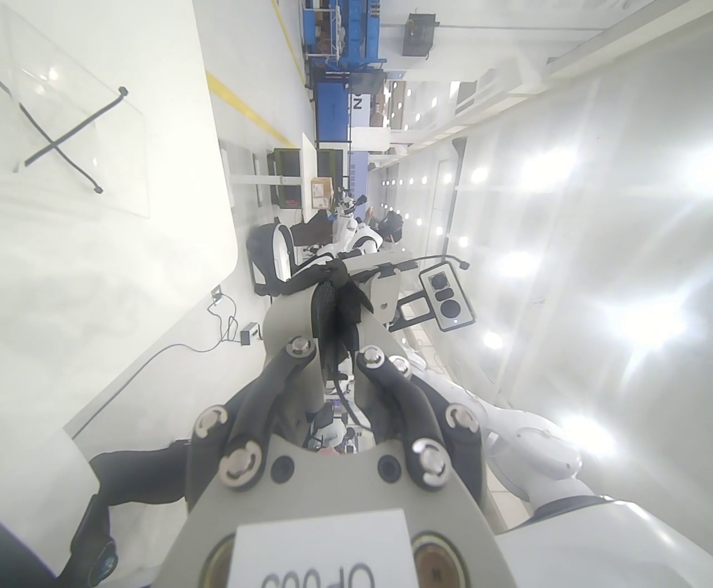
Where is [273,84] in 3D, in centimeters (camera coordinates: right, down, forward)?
(-81.6, -243.4, 291.3)

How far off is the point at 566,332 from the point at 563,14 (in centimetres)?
473.2

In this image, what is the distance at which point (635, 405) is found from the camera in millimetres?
3123

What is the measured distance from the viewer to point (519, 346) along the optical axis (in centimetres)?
437.4

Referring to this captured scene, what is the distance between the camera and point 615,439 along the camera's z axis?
3.274 metres

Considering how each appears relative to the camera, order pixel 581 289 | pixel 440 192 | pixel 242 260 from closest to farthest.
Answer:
1. pixel 242 260
2. pixel 581 289
3. pixel 440 192

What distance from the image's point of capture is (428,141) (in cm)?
614.9

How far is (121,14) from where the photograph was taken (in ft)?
0.795

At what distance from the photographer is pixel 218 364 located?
172.5cm

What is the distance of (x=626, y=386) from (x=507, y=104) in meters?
4.903

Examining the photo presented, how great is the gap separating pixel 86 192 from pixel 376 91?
639.7 cm

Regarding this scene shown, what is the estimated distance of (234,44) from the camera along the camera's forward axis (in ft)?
6.434

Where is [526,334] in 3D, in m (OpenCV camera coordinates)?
(3.170, 0.730, 4.284)

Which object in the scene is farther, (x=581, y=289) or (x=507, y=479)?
(x=581, y=289)

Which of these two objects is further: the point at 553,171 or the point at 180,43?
the point at 553,171

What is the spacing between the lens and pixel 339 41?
448.1 cm

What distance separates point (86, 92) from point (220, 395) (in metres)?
1.917
